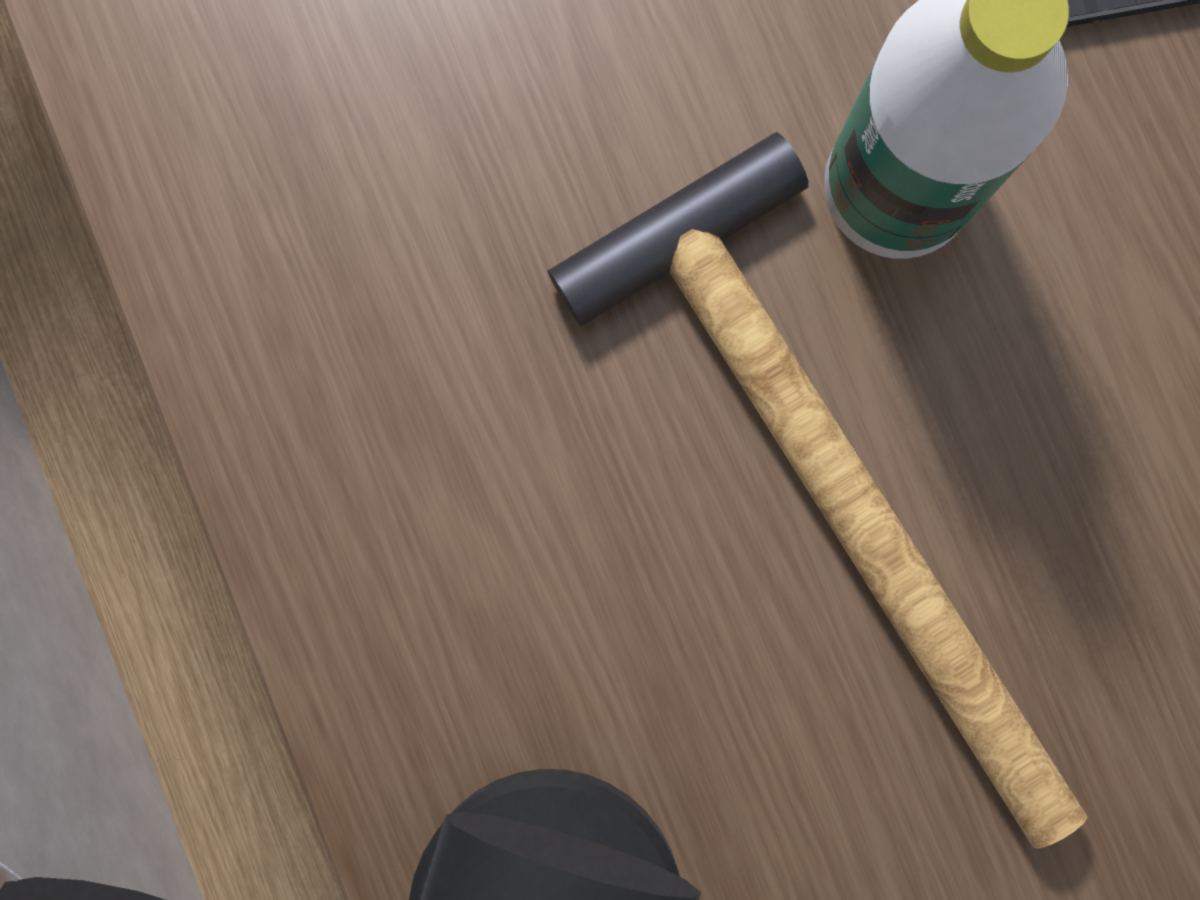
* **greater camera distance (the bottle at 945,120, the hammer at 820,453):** The hammer.
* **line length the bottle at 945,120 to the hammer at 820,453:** 17 centimeters.
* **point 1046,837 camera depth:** 66 centimeters.
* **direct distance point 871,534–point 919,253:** 12 centimeters.
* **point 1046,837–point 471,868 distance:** 27 centimeters.
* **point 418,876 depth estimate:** 65 centimeters.
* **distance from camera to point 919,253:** 70 centimeters.
